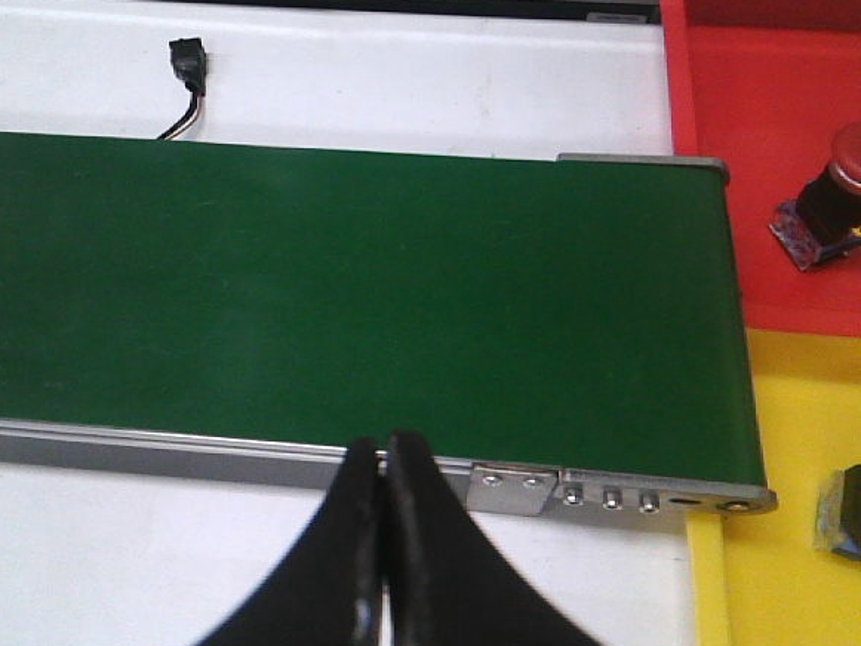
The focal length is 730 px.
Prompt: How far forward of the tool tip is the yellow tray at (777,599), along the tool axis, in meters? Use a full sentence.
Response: Moving straight along its axis, the tool tip reaches the level of the yellow tray at (777,599) after 0.153 m.

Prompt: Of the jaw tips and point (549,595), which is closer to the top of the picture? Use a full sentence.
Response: The jaw tips are closer to the top edge than point (549,595).

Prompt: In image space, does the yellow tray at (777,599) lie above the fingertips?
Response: No.

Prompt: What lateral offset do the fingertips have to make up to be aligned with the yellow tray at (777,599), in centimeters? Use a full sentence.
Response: The side-to-side move that centers the gripper on the yellow tray at (777,599) is 16.5 cm to the right.

